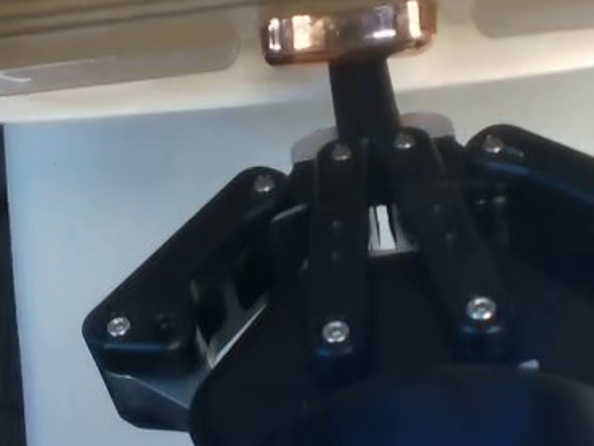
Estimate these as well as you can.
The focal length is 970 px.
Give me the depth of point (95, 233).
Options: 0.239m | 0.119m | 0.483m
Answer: 0.483m
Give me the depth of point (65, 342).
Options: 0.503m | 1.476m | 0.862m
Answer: 0.503m
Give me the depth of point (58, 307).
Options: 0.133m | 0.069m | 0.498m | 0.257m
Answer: 0.498m
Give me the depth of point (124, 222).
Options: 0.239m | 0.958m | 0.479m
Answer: 0.479m
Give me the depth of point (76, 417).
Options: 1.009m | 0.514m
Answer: 0.514m
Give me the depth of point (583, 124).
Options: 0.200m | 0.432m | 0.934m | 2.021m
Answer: 0.432m
